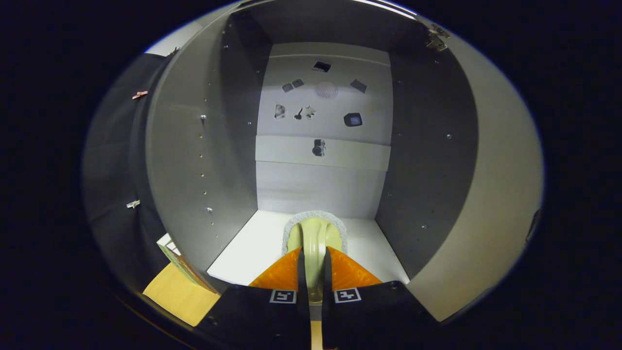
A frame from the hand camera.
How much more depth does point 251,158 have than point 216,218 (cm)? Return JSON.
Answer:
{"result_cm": 14.3}
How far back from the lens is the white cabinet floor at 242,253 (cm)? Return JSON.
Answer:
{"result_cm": 25.0}
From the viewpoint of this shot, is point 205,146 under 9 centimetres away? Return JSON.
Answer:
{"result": false}
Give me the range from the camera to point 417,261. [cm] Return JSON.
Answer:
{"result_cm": 19.4}
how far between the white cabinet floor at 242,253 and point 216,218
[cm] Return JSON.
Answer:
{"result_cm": 8.9}
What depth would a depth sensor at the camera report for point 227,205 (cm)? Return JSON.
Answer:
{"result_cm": 27.6}
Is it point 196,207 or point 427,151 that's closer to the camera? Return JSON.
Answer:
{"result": "point 196,207"}
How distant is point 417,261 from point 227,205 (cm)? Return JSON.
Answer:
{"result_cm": 36.8}
